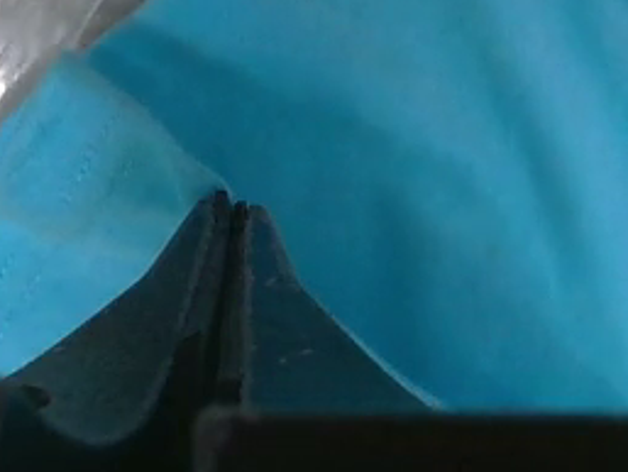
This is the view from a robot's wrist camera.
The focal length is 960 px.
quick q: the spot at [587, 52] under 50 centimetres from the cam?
Yep.
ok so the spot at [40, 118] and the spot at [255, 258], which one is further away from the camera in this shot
The spot at [40, 118].
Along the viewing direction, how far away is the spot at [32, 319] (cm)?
About 18.9 centimetres.
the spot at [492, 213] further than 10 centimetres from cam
Yep.
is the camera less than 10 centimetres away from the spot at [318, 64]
Nope.
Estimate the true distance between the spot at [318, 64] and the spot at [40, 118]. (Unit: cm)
About 5.4 centimetres.
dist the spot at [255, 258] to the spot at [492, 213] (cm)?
About 9.4 centimetres.
